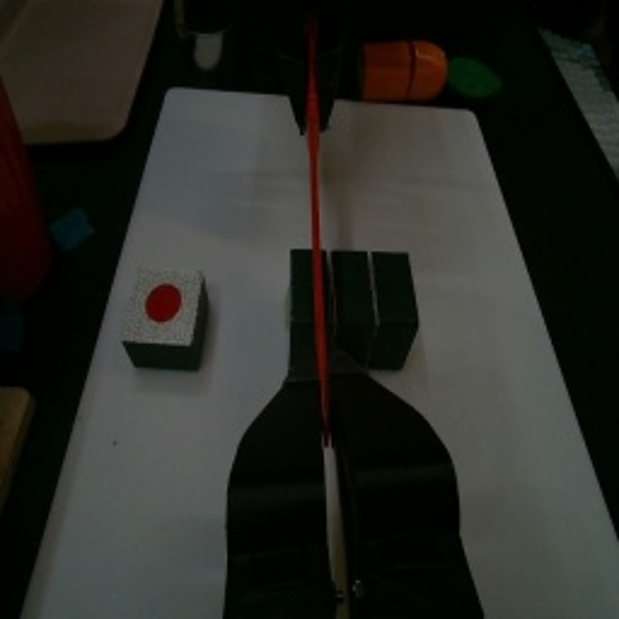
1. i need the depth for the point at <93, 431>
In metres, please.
0.186m
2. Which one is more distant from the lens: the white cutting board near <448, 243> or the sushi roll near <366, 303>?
The white cutting board
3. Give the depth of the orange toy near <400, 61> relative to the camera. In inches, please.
12.8in
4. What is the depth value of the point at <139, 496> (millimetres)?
173mm
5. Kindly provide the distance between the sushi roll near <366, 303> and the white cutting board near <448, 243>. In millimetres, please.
110mm
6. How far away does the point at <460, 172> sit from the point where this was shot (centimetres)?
29.9cm
